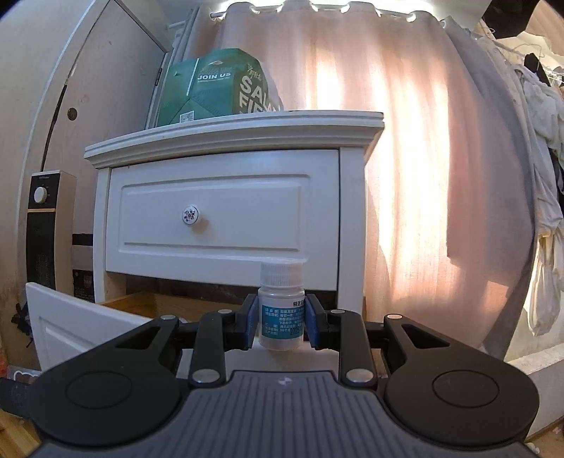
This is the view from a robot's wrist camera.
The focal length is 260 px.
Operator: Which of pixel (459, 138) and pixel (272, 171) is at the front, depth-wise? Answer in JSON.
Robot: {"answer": "pixel (272, 171)"}
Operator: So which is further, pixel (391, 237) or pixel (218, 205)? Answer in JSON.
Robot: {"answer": "pixel (391, 237)"}
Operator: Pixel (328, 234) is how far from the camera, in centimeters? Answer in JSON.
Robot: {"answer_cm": 33.6}
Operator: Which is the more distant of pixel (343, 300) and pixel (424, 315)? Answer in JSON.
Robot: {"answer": "pixel (424, 315)"}
